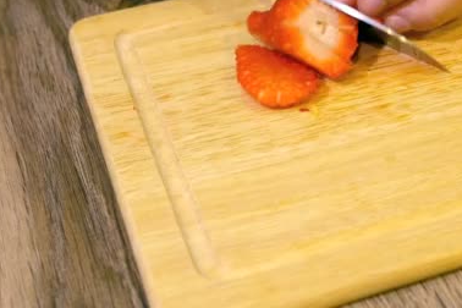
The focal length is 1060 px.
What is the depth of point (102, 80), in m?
0.419
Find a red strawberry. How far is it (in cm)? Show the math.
Position in the image: (308, 32)
Opposite edges: (254, 11), (353, 51)
Span in the image = √((353 - 254)² + (51 - 11)²) = 107 px
True span ≈ 4.2 cm
Depth = focal length × true span / span in the image = 1060 × 4.2 / 107 = 41.6 cm
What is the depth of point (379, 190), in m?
0.384
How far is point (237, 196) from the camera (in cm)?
38.1
